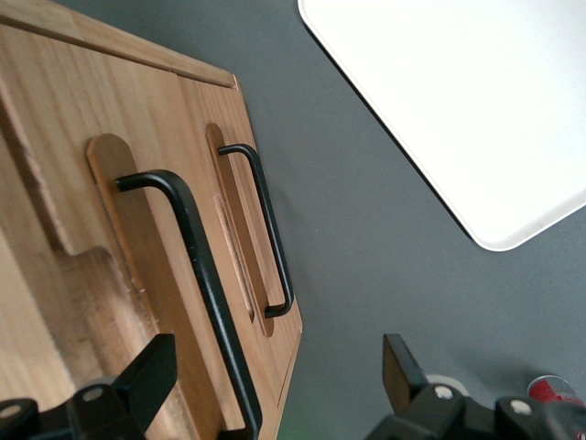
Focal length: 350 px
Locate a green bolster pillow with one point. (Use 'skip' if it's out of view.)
skip
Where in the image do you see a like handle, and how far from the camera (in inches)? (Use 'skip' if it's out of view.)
(272,229), 12.7 in
